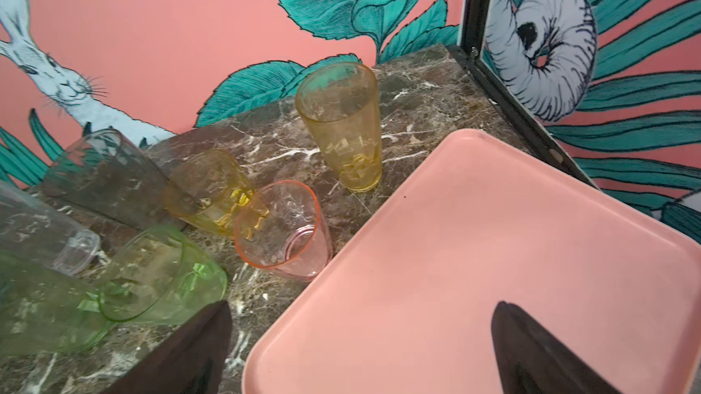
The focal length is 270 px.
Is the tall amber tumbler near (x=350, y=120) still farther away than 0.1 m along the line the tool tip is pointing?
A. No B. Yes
B. Yes
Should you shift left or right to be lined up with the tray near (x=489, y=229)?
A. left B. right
B. right
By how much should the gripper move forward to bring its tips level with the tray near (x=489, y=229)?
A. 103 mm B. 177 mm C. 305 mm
B. 177 mm
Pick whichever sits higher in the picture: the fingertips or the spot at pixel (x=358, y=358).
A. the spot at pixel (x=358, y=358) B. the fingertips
B. the fingertips
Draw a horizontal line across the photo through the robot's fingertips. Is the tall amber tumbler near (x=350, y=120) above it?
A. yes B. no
A. yes
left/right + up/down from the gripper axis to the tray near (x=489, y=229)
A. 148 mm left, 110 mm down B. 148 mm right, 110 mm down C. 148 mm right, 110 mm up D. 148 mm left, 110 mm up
B. 148 mm right, 110 mm down
